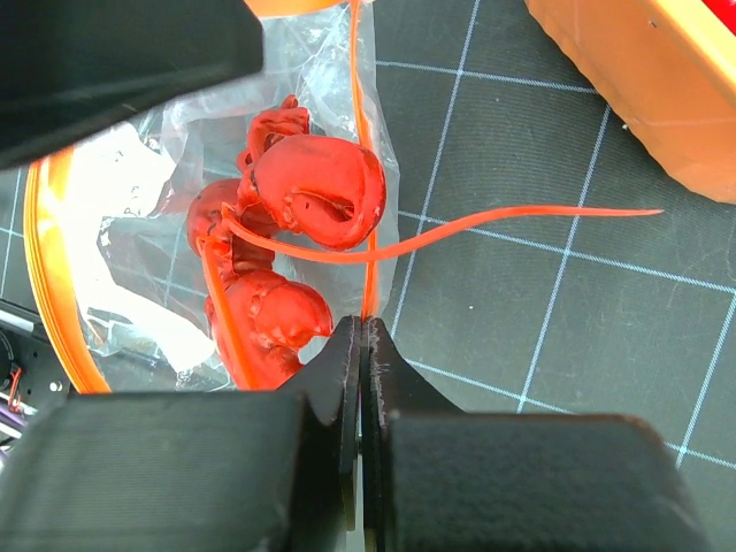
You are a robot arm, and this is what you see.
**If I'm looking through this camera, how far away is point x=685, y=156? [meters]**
About 0.232 m.

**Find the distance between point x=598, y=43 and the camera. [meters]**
About 0.226 m.

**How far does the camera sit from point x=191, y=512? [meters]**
About 0.029 m.

